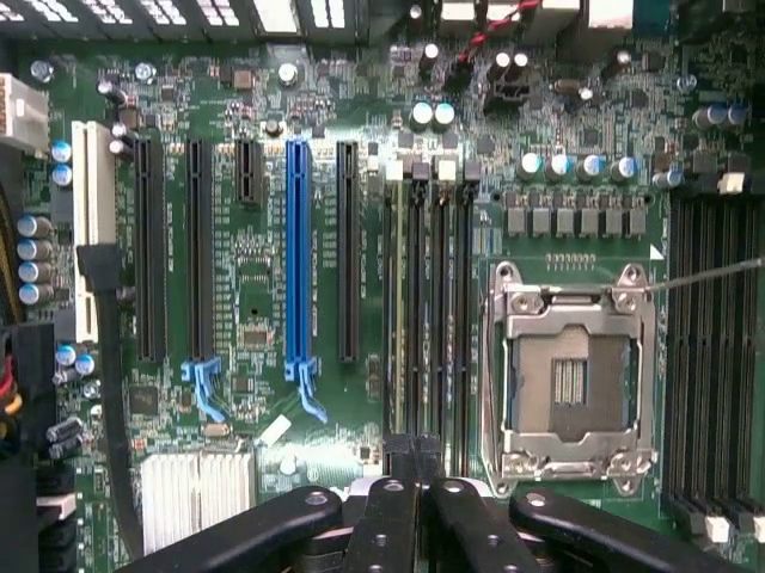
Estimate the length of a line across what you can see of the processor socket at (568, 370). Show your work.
Real size ≈ 8.4 cm
Edges: (568, 285), (568, 479)
Size in pixels = 479 − 285 = 194 px
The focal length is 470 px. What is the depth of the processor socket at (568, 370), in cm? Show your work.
Depth = focal length × real size / size in pixels = 470 × 8.4 / 194 = 20.4 cm
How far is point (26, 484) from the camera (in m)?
0.173
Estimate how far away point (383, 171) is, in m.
0.198
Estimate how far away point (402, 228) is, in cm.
19.7
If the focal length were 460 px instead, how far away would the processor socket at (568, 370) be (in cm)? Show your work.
Depth = focal length × real size / size in pixels = 460 × 8.4 / 194 = 19.9 cm
